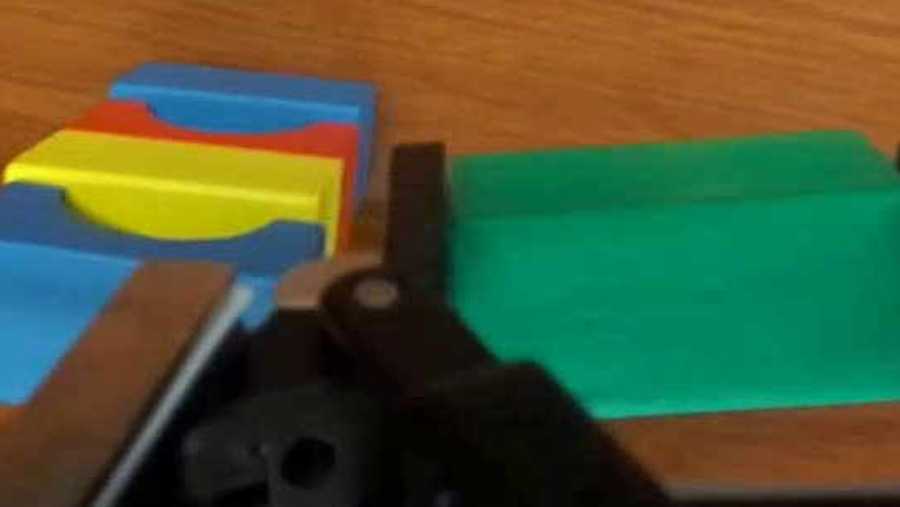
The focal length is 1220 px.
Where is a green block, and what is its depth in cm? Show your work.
Location: (689, 271)
Opposite edges: (678, 143), (695, 410)
Span in pixels = sqrt((695 - 678)**2 + (410 - 143)**2) = 268 px
Real span ~ 3.8 cm
Depth = focal length * real span / span in pixels = 1220 * 3.8 / 268 = 17.3 cm
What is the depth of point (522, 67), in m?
0.31
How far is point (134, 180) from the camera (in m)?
0.23
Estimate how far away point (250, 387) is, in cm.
11.5
